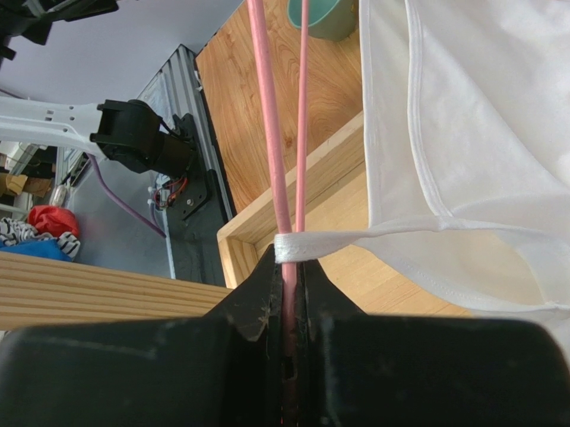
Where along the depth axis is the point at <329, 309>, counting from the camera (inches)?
About 3.4 inches from the camera.
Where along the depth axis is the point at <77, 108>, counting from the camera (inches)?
About 21.0 inches from the camera.
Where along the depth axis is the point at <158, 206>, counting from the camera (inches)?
About 26.3 inches from the camera.
